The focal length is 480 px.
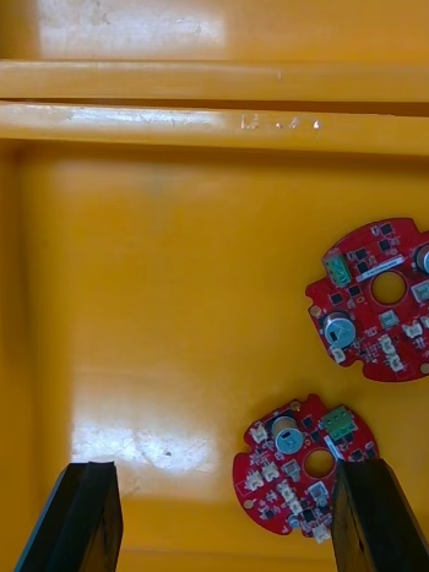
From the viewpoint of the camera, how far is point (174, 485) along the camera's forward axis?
12.63 inches

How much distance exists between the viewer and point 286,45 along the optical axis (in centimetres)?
23.7

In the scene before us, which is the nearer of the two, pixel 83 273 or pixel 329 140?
pixel 329 140

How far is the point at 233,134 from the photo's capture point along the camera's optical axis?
191mm

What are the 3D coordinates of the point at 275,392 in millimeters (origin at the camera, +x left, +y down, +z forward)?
(-37, 64, 295)

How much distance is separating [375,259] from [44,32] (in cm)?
21.4

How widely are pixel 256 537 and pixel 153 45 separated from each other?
0.309 meters

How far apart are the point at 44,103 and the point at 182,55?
0.274 feet

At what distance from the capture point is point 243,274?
27.5 centimetres

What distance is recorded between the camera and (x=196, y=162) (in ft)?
0.847

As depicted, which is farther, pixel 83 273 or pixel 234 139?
pixel 83 273

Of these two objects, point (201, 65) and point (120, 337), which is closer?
point (201, 65)

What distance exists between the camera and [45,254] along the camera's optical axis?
11.06 inches

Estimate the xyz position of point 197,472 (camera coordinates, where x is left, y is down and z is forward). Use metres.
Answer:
(0.010, 0.118, 0.316)

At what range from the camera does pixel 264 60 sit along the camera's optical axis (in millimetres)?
240

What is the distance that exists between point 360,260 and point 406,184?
4.8 cm

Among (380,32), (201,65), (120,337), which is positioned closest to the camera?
(201,65)

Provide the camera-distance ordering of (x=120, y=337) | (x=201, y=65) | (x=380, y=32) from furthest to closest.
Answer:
1. (x=120, y=337)
2. (x=380, y=32)
3. (x=201, y=65)

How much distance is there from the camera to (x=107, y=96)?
0.190 meters

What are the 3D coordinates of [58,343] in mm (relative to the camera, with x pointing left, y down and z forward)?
(94, 34, 297)

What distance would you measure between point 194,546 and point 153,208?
0.228 metres

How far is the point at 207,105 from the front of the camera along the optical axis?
191 millimetres

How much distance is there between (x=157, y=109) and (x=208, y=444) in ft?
0.683
